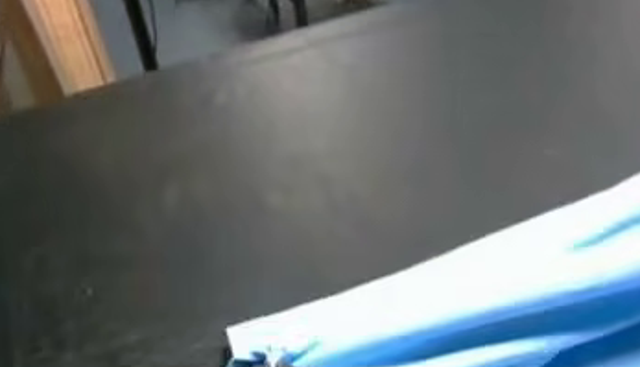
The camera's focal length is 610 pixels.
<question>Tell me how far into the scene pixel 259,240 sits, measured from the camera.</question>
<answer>Maybe 354 mm.</answer>
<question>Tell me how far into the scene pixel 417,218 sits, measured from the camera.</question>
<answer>Maybe 353 mm.</answer>
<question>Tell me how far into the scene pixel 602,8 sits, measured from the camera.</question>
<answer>Maybe 546 mm.</answer>
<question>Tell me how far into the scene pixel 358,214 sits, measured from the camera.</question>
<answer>Maybe 363 mm.</answer>
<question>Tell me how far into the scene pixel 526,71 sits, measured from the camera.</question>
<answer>Maybe 477 mm.</answer>
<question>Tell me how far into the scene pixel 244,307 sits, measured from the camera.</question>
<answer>Maybe 312 mm.</answer>
